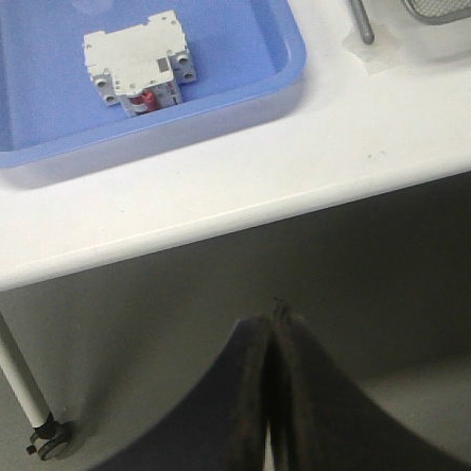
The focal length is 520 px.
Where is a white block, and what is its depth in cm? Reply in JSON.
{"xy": [136, 69], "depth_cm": 38.1}
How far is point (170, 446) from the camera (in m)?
0.071
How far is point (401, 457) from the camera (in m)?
0.067
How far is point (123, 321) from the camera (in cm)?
119.1
